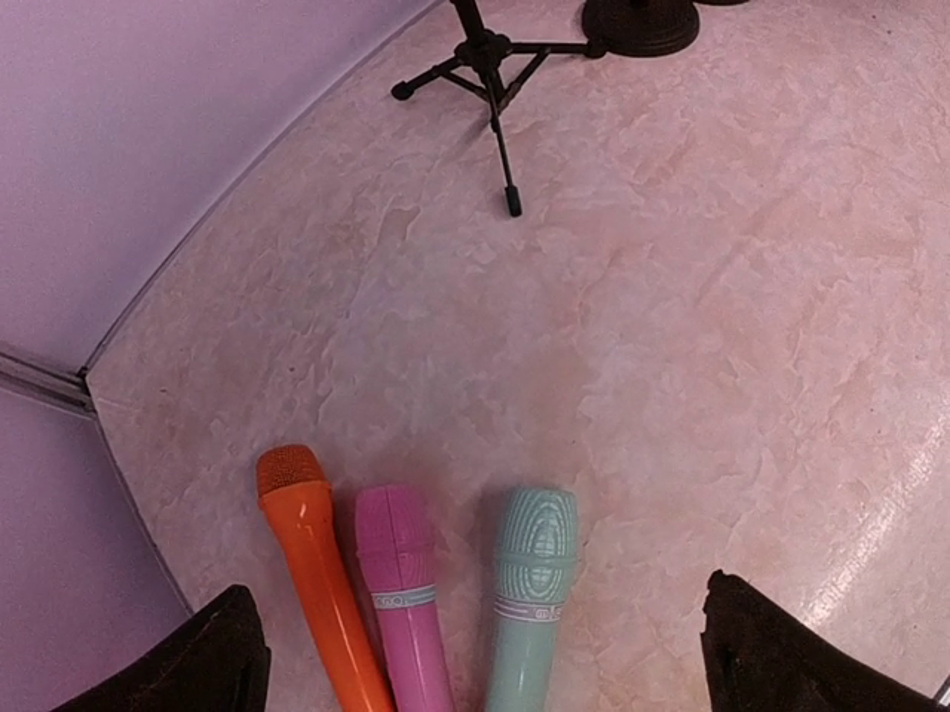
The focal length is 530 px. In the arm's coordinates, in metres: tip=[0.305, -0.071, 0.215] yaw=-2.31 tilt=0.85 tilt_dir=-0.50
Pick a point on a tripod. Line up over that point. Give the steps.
Tripod: at (483, 51)
Spot straight below the gripper: (574, 568)
Offset right in the picture ≈ -0.024 m
Offset up in the picture ≈ 0.332 m
Picture right, in the arm's axes = (cos(yaw), sin(yaw)) = (cos(-2.31), sin(-2.31)) = (-0.674, -0.739)
Picture up, in the arm's axes = (-sin(yaw), cos(yaw)) = (0.739, -0.674)
Move = offset right * picture right + offset up * picture up = -0.024 * (-0.674, -0.739) + 0.332 * (0.739, -0.674) = (0.262, -0.206) m
Goal = tip + move = (0.305, -0.071) + (0.262, -0.206) = (0.567, -0.277) m
Distance to move = sqrt(0.262^2 + (-0.206)^2) = 0.333 m
Already lined up (within 0.02 m)? 0.333 >= 0.02, so no
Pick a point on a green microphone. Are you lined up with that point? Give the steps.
Green microphone: at (536, 555)
Spot straight below the gripper: (574, 568)
Offset right in the picture ≈ -0.018 m
Offset up in the picture ≈ 0.008 m
Picture right, in the arm's axes = (cos(yaw), sin(yaw)) = (cos(-2.31), sin(-2.31)) = (-0.674, -0.739)
Picture up, in the arm's axes = (-sin(yaw), cos(yaw)) = (0.739, -0.674)
Move = offset right * picture right + offset up * picture up = -0.018 * (-0.674, -0.739) + 0.008 * (0.739, -0.674) = (0.018, 0.008) m
Goal = tip + move = (0.305, -0.071) + (0.018, 0.008) = (0.323, -0.063) m
Distance to move = sqrt(0.018^2 + 0.008^2) = 0.01970 m
Lined up (within 0.02 m)? 0.01970 < 0.02, so yes
